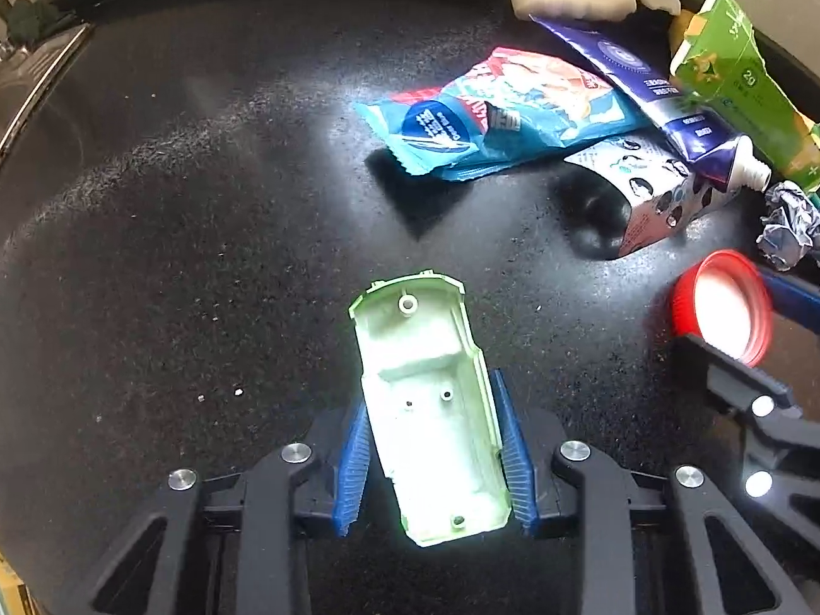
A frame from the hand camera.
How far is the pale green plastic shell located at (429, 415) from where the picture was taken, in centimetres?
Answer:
It's about 10.6 centimetres away.
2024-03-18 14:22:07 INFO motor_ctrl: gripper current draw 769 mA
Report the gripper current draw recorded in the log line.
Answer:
769 mA
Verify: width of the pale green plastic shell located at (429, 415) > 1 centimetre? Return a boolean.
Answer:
true
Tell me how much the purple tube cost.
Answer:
I can't tell what the tube cost from the photo.
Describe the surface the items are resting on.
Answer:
The items are on a dark, shiny, speckled surface with some dust and light-coloured specks on it.
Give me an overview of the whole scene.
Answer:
A gripper with blue-padded fingers is around a pale green plastic shell above a dark, shiny surface. Toward the upper right is a cluster of items, including a blue wrapper, a purple tube, a green package, a patterned piece of card and a crumpled ball. A red cap with a pale inside sits on the right, next to part of another dark mechanism.
